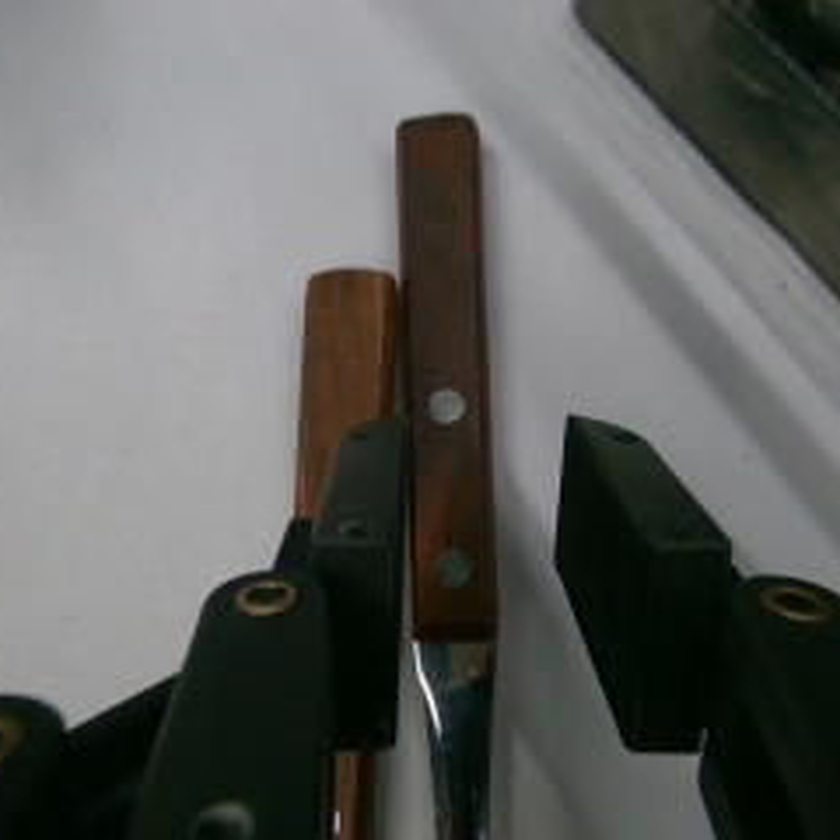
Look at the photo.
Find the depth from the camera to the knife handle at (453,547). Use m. 0.118
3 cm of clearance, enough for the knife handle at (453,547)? Yep
